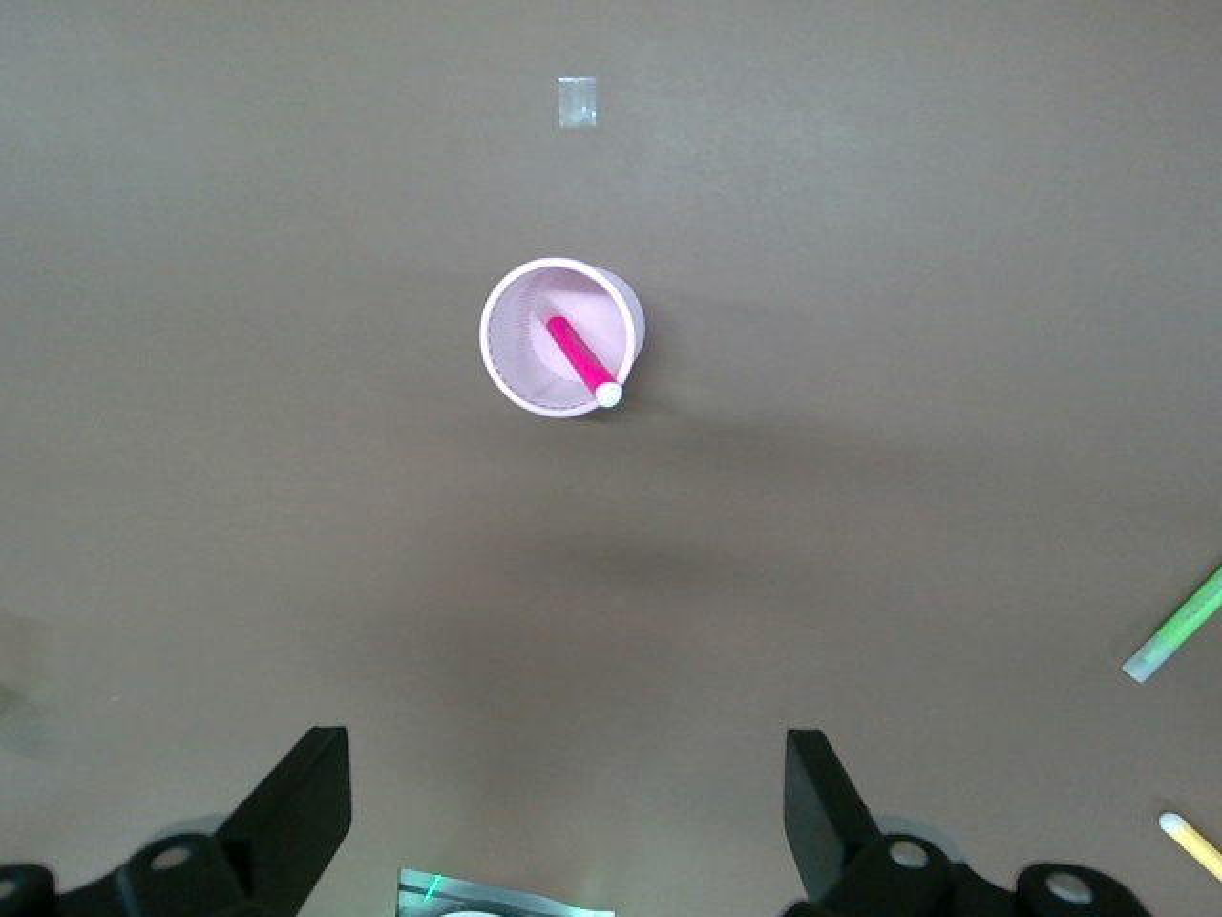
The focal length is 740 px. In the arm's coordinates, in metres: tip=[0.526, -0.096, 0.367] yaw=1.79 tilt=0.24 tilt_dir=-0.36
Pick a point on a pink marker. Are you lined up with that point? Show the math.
Pink marker: at (600, 383)
Going straight down, the gripper lands at: (672, 403)
Error right in the image ~ -0.035 m
Error up in the image ~ 0.033 m
Image right, in the arm's axes = (cos(yaw), sin(yaw)) = (cos(1.79), sin(1.79)) = (-0.217, 0.976)
Image up, in the arm's axes = (-sin(yaw), cos(yaw)) = (-0.976, -0.217)
Move = error right * image right + error up * image up = -0.035 * (-0.217, 0.976) + 0.033 * (-0.976, -0.217) = (-0.025, -0.041) m
New position = tip + move = (0.526, -0.096) + (-0.025, -0.041) = (0.501, -0.137) m
Distance to move = sqrt((-0.025)**2 + (-0.041)**2) = 0.048 m
Lined up (within 0.02 m)? 0.048 >= 0.02, so no
